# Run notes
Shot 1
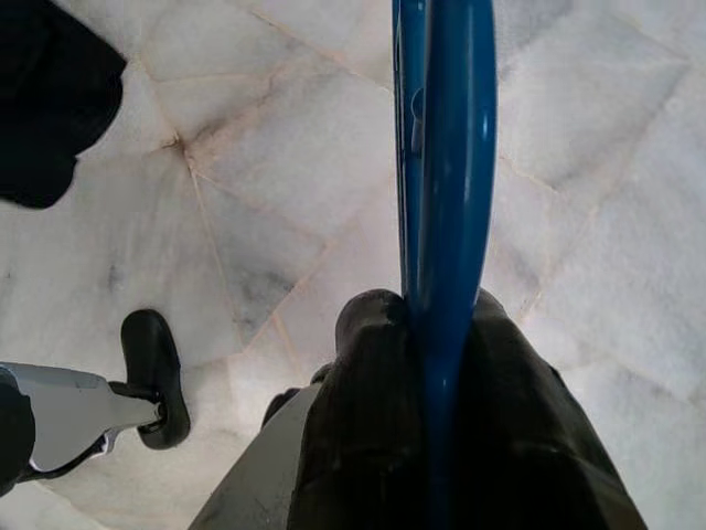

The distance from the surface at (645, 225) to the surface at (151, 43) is 77 centimeters.
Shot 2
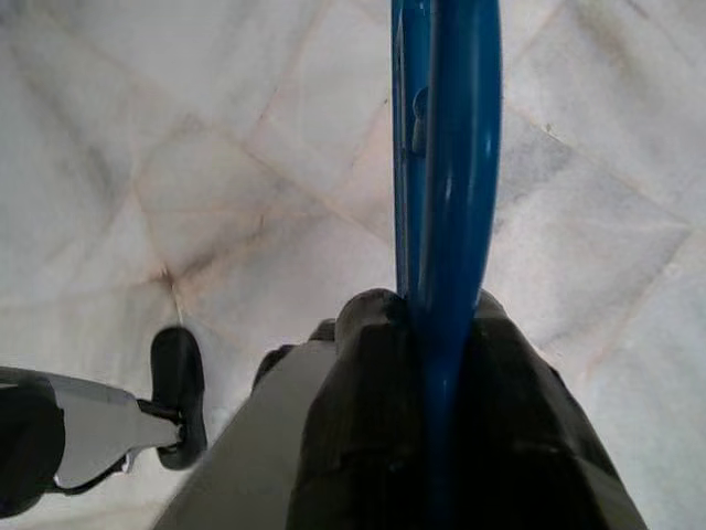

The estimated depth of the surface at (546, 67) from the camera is 63 centimeters.
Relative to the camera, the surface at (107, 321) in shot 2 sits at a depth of 66 centimeters.
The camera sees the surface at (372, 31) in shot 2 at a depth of 64 centimeters.
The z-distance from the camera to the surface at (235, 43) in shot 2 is 65 centimeters.
